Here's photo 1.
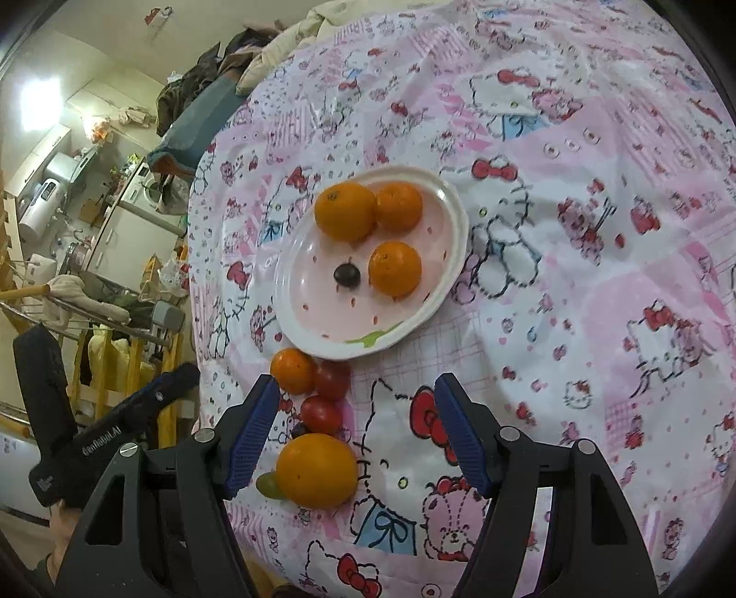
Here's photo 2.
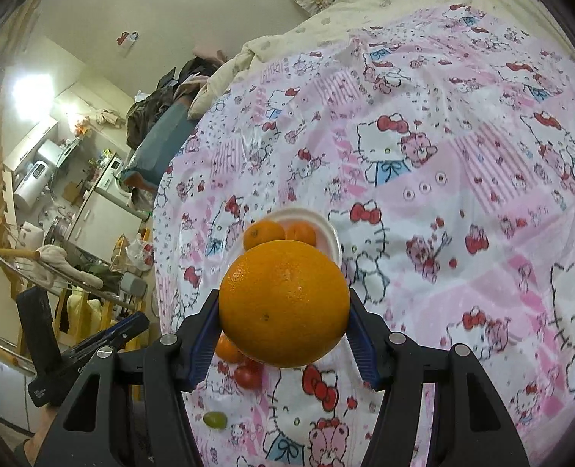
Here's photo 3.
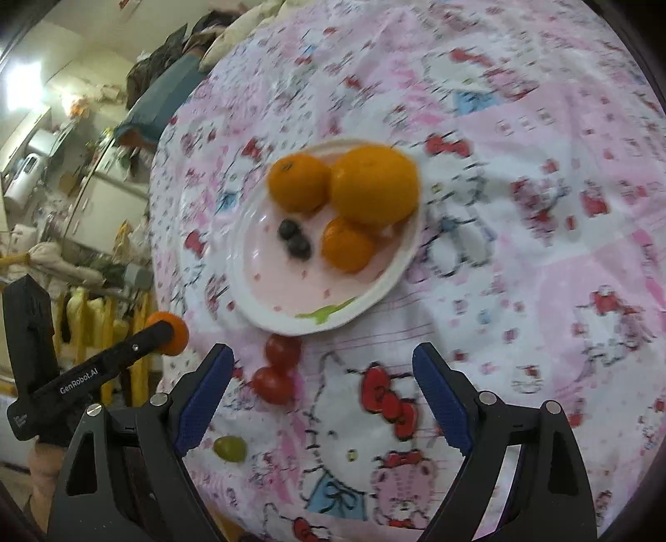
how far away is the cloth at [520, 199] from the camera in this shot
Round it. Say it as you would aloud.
Fourteen centimetres.
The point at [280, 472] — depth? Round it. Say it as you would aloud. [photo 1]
Eighteen centimetres.
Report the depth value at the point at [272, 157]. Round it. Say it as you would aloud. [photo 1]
Forty-three centimetres.
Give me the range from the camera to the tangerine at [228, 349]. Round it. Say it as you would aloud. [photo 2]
Twenty-seven centimetres.
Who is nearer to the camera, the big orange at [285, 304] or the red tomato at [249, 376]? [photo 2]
The big orange.
